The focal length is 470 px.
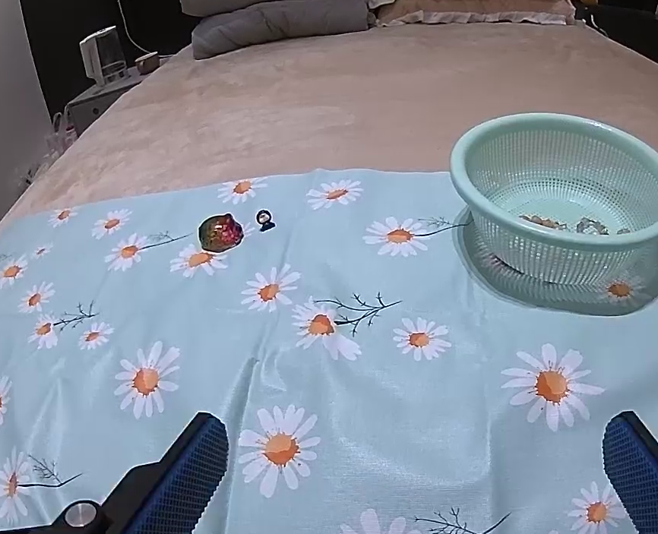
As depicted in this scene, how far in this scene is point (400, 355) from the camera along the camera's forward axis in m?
0.326

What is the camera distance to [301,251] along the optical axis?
0.436 meters

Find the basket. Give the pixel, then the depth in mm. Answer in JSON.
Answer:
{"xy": [566, 155], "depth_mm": 442}

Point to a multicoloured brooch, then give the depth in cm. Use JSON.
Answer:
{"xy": [220, 231], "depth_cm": 47.5}

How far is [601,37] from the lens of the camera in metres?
1.117

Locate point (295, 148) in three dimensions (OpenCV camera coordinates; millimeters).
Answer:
(-48, -161, 629)

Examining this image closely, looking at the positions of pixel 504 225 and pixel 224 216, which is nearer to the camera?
pixel 504 225

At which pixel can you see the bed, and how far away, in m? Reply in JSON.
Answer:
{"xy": [414, 110], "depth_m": 0.689}

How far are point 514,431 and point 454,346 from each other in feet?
0.263

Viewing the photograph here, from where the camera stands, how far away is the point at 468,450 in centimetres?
26.1

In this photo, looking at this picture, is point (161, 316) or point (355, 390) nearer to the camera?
point (355, 390)

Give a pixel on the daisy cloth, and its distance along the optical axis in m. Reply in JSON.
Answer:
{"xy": [414, 398], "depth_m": 0.296}

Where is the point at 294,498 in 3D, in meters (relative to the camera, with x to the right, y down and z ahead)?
(-0.026, 0.140, 0.262)

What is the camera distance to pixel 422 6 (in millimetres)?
1374

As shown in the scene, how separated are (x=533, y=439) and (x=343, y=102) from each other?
0.650 meters

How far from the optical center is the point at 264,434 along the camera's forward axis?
297 mm

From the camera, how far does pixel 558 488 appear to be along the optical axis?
0.231 m

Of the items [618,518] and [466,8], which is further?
[466,8]

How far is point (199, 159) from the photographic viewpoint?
676 mm

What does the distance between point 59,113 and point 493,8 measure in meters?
2.060

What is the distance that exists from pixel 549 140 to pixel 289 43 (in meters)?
1.101
